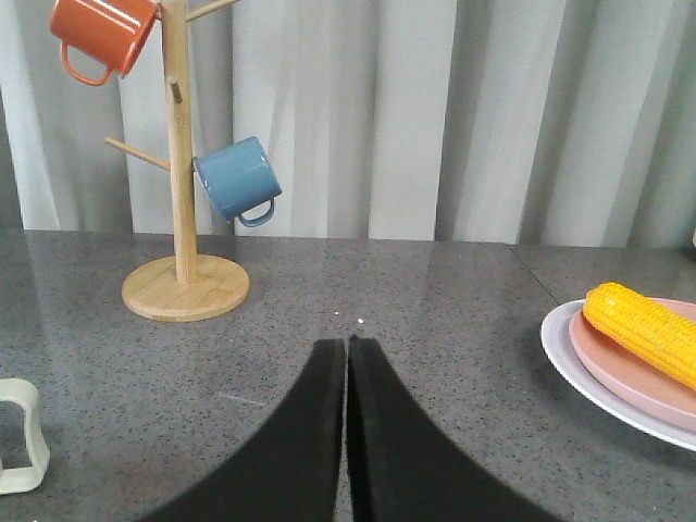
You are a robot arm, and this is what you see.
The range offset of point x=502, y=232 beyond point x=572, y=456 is fifteen inches.
